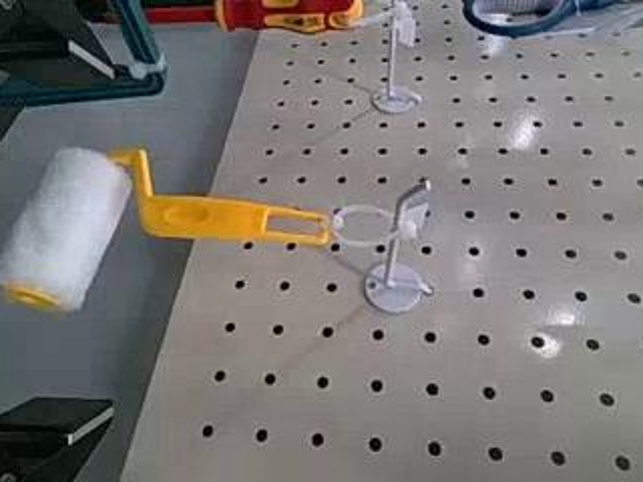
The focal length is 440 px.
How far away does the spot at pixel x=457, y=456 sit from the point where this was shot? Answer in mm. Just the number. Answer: 207
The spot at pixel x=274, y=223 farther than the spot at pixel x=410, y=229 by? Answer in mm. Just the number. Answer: 98
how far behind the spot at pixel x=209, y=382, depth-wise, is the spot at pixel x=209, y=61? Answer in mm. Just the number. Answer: 232
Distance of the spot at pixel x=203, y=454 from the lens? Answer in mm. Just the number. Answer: 218
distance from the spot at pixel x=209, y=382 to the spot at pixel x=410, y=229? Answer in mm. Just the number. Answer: 138
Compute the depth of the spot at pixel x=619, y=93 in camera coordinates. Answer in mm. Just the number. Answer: 336
